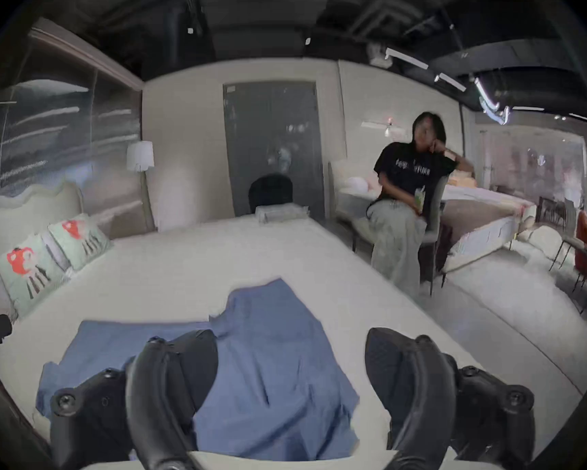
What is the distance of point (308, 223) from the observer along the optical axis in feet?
3.485

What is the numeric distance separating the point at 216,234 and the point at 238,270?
0.492 metres

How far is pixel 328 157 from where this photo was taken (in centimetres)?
297.5

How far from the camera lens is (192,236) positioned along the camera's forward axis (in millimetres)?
1019

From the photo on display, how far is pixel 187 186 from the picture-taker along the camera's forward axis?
262.2 centimetres

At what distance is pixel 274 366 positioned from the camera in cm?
26.3

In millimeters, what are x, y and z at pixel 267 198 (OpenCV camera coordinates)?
(-278, -382, 2022)

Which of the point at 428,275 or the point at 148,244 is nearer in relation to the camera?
the point at 148,244

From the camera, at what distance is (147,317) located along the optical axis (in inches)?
14.49

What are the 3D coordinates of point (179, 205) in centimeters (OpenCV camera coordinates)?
(-176.5, -46.8, 266.1)

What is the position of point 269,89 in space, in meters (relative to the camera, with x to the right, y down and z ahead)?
(-0.375, -2.257, 2.460)

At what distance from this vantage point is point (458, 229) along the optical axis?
1030mm

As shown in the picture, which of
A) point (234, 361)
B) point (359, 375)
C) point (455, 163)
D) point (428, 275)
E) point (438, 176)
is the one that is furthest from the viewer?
point (428, 275)

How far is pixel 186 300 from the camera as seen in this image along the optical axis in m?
0.444

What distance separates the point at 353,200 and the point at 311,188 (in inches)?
35.04

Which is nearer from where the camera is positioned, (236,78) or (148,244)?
(148,244)

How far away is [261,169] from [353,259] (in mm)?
2559

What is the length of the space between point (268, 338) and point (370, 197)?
2056 mm

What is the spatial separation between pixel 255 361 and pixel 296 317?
0.129m

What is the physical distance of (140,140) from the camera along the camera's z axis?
220.8 cm

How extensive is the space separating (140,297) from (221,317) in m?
0.315

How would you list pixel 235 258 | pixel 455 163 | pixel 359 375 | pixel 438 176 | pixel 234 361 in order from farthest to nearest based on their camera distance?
pixel 438 176, pixel 455 163, pixel 235 258, pixel 234 361, pixel 359 375

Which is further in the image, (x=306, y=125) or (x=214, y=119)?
(x=306, y=125)
